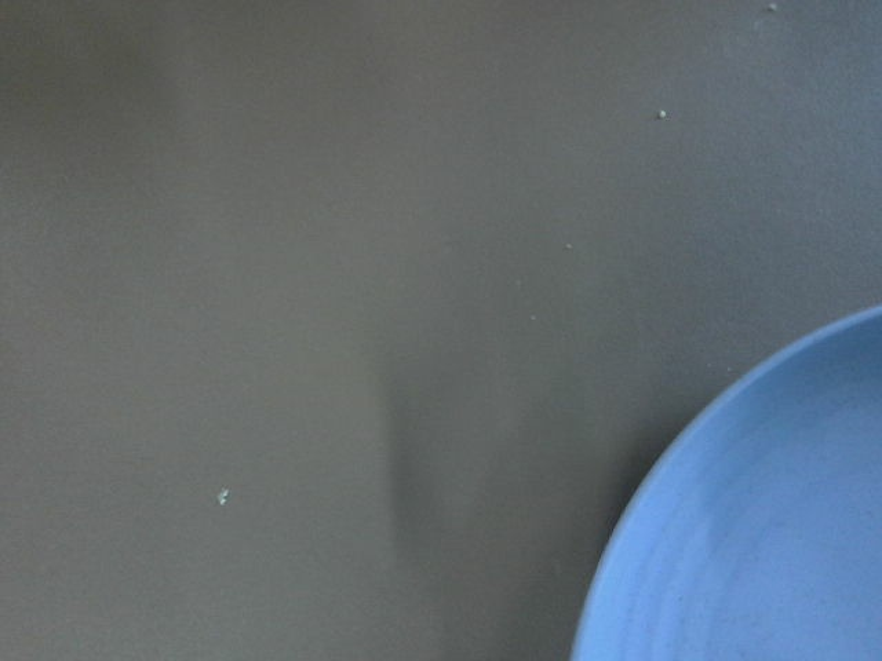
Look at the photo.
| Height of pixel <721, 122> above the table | 0 centimetres |
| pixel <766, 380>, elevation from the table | 2 centimetres |
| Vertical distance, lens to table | 19 centimetres |
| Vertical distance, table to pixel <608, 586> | 2 centimetres |
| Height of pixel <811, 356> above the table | 2 centimetres |
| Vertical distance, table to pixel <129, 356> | 0 centimetres |
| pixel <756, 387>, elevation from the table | 2 centimetres |
